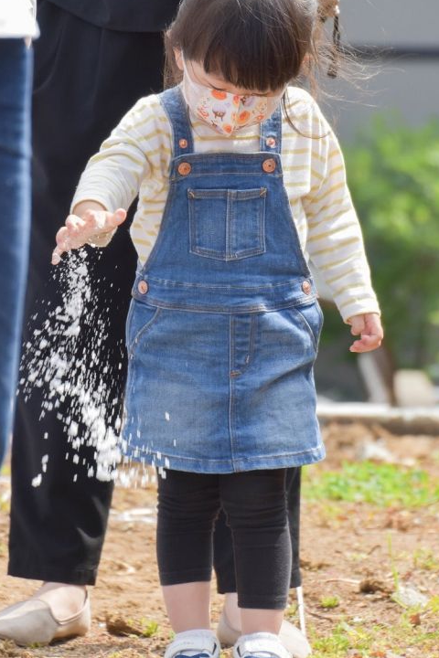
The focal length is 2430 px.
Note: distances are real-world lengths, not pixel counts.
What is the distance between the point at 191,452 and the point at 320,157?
653 millimetres

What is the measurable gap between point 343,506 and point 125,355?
8.80 feet

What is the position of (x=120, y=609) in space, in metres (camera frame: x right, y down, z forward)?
(-0.23, 0.65, 5.65)

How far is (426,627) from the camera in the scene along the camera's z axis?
526 cm

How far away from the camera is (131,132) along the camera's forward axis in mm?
4371

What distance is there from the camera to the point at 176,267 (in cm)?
437

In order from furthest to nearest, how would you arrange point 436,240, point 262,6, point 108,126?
1. point 436,240
2. point 108,126
3. point 262,6

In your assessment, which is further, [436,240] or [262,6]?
[436,240]

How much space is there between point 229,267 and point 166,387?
9.5 inches

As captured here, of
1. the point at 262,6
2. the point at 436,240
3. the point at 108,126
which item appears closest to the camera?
the point at 262,6

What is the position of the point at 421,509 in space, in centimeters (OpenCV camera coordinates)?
(63, 56, 758)

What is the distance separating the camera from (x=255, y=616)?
4432mm

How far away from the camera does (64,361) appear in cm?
513

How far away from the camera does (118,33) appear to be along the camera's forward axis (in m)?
5.01

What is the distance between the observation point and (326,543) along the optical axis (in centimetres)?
683

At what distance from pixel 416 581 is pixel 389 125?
1551cm

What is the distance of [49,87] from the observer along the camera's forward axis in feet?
17.1

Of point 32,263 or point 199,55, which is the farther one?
point 32,263

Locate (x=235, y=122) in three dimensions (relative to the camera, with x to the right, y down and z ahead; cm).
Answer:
(3, -36, 426)

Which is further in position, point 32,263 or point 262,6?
point 32,263

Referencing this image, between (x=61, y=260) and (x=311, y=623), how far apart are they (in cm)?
101

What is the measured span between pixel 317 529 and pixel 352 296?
8.69ft

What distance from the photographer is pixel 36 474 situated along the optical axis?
17.1 ft
